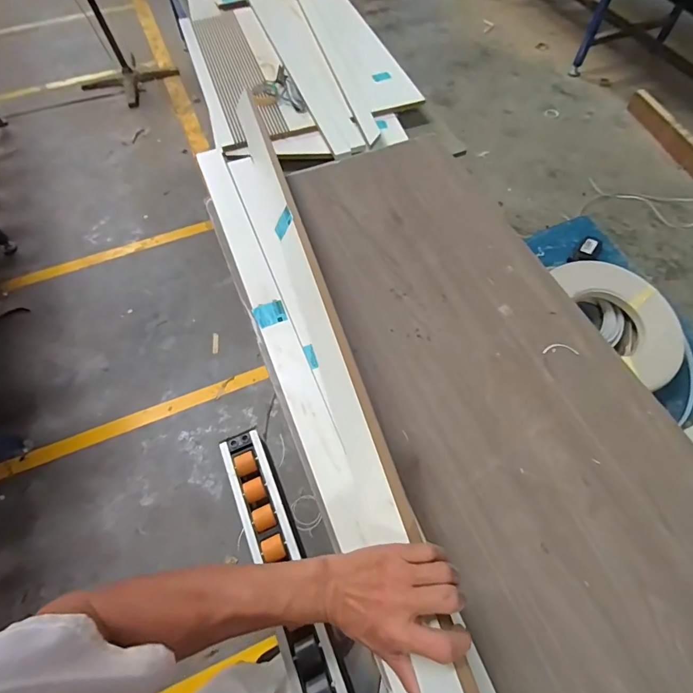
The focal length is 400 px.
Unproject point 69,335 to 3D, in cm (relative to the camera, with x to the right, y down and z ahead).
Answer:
(-114.6, -4.5, 168.4)

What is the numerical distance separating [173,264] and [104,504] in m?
0.997

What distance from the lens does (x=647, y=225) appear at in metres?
2.015

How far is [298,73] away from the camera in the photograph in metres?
1.373

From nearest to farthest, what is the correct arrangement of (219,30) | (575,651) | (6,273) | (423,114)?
(575,651) → (423,114) → (219,30) → (6,273)

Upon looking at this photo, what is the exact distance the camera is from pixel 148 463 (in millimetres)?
1435

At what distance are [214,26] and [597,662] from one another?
6.894 feet

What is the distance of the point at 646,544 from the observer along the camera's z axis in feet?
1.589

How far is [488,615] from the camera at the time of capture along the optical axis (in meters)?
0.459

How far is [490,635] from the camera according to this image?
451 mm

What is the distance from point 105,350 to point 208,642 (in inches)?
61.96

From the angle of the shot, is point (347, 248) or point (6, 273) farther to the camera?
point (6, 273)

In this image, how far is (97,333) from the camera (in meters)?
1.698

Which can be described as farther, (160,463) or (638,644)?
(160,463)

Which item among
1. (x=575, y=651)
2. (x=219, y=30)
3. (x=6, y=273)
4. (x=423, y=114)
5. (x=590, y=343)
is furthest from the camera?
(x=6, y=273)

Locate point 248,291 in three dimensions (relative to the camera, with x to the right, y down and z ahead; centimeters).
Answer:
(-15.6, -8.7, 64.7)

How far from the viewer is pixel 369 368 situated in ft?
1.969

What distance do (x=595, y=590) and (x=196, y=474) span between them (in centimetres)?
125.8

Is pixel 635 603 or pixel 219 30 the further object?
pixel 219 30

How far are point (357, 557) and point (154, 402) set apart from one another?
4.693 feet

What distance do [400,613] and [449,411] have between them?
0.292 m

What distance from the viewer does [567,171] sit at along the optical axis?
2220 millimetres

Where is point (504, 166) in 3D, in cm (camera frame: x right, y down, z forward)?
(89.0, -101.0, 228.0)
